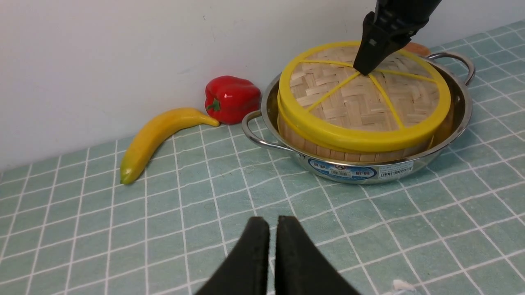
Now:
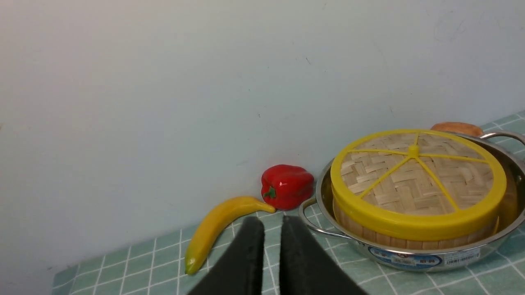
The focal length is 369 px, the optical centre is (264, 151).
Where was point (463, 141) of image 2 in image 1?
[414, 58]
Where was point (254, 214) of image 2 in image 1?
[197, 127]
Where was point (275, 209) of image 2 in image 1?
[219, 123]
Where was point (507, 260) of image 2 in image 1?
[436, 175]
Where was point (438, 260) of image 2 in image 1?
[373, 173]
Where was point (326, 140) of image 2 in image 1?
[276, 52]
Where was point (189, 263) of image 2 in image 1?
[125, 173]
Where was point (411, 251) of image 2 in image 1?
[348, 163]
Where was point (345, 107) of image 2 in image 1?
[298, 16]
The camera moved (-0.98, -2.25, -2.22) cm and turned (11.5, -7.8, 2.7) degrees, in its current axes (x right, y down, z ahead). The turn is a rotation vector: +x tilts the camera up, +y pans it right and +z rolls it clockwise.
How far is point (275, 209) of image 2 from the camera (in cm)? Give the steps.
In image 1: (219, 123)
Lens distortion: small
With the camera's turn undone = (219, 123) rotated by (-11.5, 7.8, -2.7) degrees = (270, 198)
Parallax in y = 198 - 209 = -11 px
Pixels from centre = 198 - 151 = 47 px
Depth = (focal length × move down - pixels from centre × move ahead) / parallax = (369 × (-2.25) - 47 × (-2.22)) / (-11) = (-830.25 - (-104.34)) / (-11) = -725.91 / (-11) = 66.0 cm
